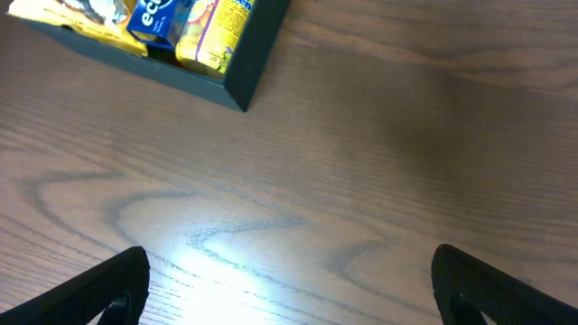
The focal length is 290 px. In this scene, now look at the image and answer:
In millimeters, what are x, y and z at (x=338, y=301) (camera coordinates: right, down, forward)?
(49, 132, 276)

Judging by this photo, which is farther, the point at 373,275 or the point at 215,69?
the point at 373,275

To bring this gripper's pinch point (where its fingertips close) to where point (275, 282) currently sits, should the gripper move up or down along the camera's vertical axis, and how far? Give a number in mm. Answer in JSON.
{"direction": "down", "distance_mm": 82}

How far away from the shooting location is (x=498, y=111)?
28.7cm

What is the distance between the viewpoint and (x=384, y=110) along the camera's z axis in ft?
0.968

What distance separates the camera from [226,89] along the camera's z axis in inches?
9.13

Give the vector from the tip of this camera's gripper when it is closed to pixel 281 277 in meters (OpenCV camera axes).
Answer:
(-0.004, 0.077, 0.187)

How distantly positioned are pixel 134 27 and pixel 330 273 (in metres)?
0.277

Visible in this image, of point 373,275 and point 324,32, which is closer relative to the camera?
point 373,275

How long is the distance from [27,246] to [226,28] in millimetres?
303

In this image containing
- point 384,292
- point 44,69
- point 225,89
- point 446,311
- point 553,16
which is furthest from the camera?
point 44,69

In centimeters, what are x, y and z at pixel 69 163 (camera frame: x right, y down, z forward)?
(-23.0, 0.3, 31.0)

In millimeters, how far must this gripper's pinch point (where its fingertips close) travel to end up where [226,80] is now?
168

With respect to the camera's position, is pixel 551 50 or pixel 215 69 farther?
pixel 551 50

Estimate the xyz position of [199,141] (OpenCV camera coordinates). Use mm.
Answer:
(-90, -21, 303)

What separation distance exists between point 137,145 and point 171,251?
115mm

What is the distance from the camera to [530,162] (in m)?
0.279

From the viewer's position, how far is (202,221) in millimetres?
293

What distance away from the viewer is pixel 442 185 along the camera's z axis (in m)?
0.282

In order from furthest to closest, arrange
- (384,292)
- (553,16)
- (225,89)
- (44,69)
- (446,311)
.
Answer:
(44,69), (553,16), (384,292), (225,89), (446,311)

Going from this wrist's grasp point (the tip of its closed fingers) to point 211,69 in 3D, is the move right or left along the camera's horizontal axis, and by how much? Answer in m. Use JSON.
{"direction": "left", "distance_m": 0.060}

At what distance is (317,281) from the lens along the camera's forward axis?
0.916 ft

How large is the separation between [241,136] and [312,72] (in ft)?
0.326

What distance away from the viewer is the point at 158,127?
30.8 cm

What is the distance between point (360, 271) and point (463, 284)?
0.216 metres

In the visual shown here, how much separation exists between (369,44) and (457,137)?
0.129 meters

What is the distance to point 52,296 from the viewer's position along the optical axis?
6.4 cm
